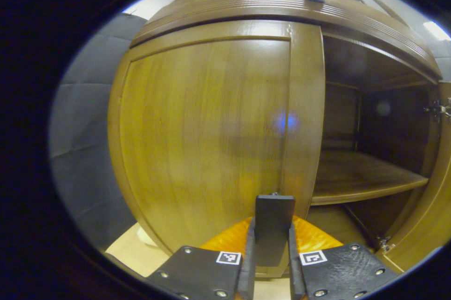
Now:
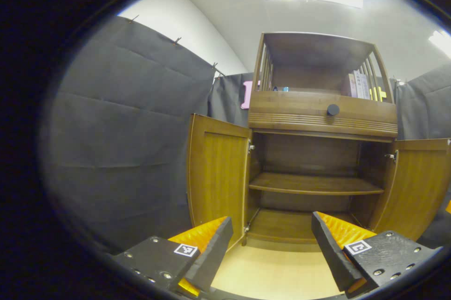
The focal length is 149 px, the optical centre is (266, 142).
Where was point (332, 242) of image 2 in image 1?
on the gripper
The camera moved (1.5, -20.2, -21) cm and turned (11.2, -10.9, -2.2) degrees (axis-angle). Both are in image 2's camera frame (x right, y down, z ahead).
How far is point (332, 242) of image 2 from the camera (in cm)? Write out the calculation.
In image 1: it moves with the camera, so can't triangulate
Depth ≈ 7.8 cm
